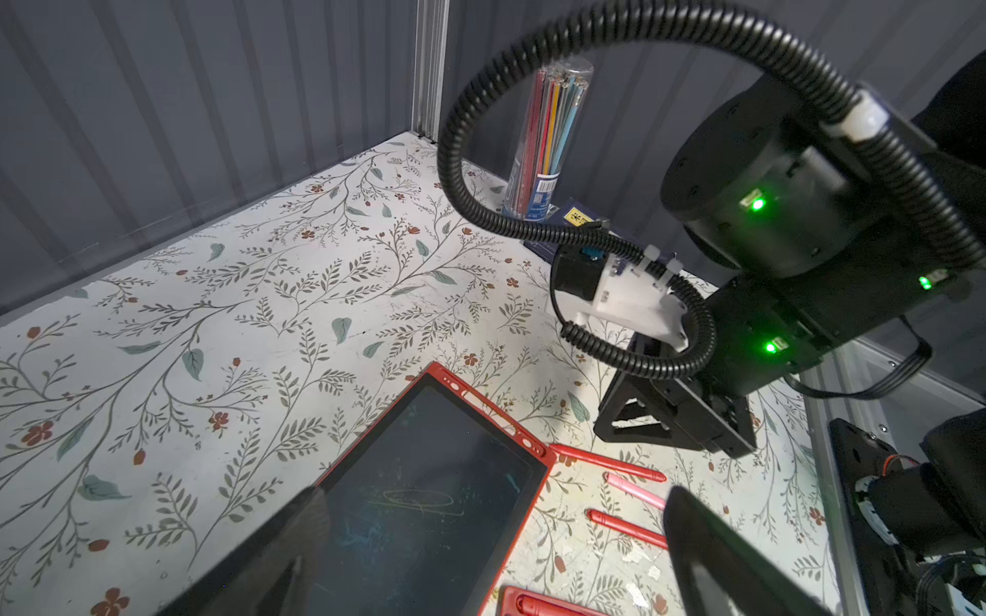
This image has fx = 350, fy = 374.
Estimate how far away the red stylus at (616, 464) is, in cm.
32.7
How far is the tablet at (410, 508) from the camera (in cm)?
26.0
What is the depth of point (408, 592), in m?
0.229
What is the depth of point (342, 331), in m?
0.344
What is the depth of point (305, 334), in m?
0.333
